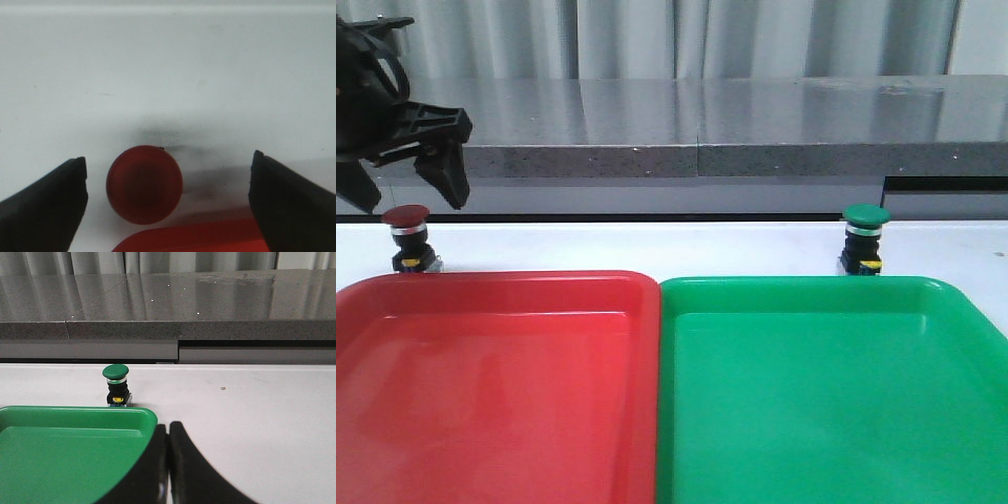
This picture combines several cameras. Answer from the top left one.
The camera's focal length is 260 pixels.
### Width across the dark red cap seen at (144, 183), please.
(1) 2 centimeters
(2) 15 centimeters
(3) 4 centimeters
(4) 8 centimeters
(3) 4 centimeters

